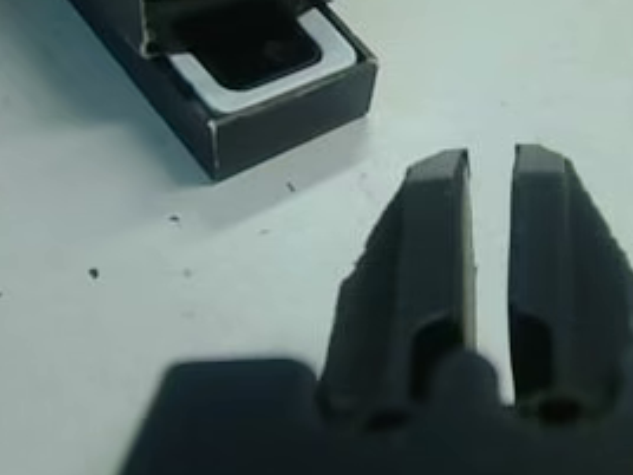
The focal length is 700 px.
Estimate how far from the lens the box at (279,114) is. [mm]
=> around 178 millimeters
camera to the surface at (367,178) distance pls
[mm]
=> around 190 millimeters
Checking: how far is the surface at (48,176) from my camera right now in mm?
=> around 181 millimeters
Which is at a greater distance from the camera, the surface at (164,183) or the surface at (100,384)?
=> the surface at (164,183)
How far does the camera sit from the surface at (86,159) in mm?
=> around 184 millimeters
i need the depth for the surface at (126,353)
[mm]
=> around 160 millimeters
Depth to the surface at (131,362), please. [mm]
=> around 159 millimeters
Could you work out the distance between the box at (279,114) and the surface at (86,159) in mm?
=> around 46 millimeters
